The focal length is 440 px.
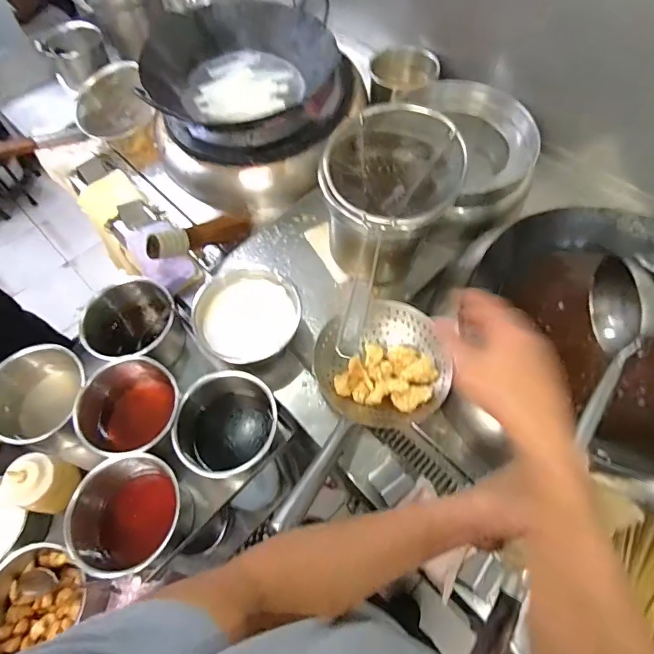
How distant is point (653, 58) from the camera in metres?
0.79

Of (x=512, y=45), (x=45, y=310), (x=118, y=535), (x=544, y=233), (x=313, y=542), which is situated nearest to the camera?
(x=313, y=542)

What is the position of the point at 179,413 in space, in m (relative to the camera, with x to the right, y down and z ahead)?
(-0.226, 0.131, 0.668)

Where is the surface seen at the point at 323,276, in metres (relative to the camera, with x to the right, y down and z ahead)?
(-0.007, -0.103, 0.880)

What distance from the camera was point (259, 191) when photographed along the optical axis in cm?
100.9

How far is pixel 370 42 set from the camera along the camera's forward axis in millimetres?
1360

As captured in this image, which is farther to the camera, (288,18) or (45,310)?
(45,310)

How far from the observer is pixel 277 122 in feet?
3.17

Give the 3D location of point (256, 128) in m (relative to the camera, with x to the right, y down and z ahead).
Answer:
(-0.156, -0.442, 0.956)

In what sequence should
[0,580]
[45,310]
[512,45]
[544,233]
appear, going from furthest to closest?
[45,310] → [512,45] → [544,233] → [0,580]

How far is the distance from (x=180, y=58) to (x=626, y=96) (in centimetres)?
96.3

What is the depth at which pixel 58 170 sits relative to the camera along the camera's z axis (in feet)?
3.25

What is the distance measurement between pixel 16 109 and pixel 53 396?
2.821ft

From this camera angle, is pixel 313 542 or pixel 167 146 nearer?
pixel 313 542

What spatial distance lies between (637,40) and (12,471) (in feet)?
4.00

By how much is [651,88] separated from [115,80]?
1184 millimetres

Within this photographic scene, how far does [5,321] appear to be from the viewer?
3.562 feet

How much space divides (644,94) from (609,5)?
0.17 metres

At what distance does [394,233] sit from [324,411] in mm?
326

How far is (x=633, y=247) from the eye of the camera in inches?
28.25

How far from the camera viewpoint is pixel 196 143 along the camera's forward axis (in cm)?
96.3

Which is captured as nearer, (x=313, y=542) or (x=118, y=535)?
(x=313, y=542)

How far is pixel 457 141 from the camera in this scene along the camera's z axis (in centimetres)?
74.4
